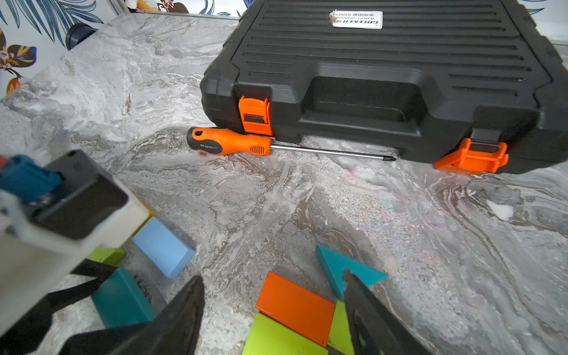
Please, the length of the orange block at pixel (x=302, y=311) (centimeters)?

approximately 6.0 centimeters

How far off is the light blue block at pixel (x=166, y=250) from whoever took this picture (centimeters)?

approximately 19.7 centimeters

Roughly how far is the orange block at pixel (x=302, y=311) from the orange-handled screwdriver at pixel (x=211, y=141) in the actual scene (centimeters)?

approximately 19.1 centimeters

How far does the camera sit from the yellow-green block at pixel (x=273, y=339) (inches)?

approximately 6.0 inches

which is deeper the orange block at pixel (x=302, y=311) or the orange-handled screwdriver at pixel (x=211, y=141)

the orange-handled screwdriver

